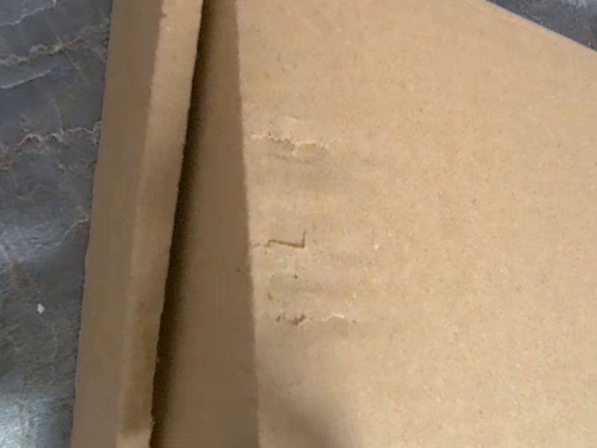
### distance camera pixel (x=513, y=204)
Looks like 13.9 cm.

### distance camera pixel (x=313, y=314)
Looks like 9.6 cm.

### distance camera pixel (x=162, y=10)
Looks like 10.4 cm.

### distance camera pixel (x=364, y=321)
Looks like 10.2 cm.

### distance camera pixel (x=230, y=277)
Looks like 9.5 cm.

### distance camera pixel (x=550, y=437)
Looks like 13.0 cm.

